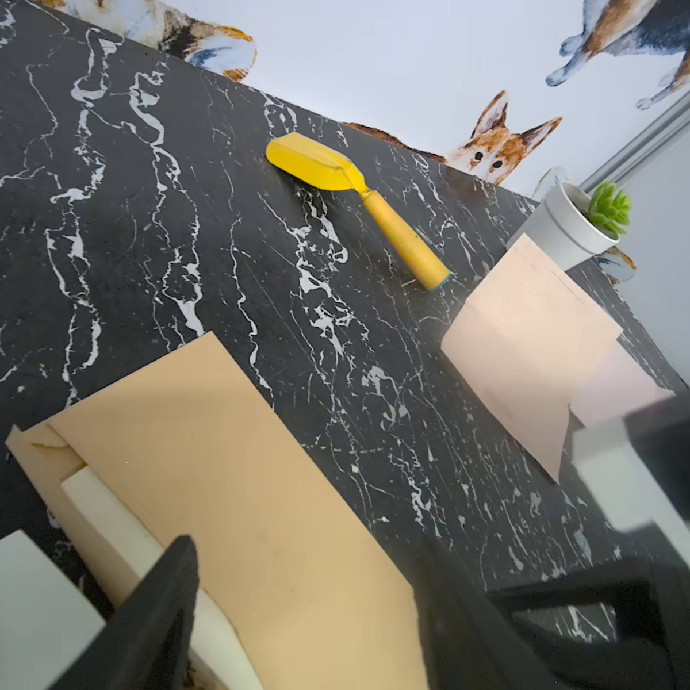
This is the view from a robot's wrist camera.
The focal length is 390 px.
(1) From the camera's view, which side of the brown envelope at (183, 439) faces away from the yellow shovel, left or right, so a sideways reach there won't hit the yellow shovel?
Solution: left
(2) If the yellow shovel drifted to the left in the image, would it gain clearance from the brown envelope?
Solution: no
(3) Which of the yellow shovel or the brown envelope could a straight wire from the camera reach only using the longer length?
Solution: the yellow shovel
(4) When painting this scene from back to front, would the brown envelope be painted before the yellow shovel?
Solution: no
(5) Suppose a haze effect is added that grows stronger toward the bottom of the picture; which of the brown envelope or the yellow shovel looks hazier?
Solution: the brown envelope
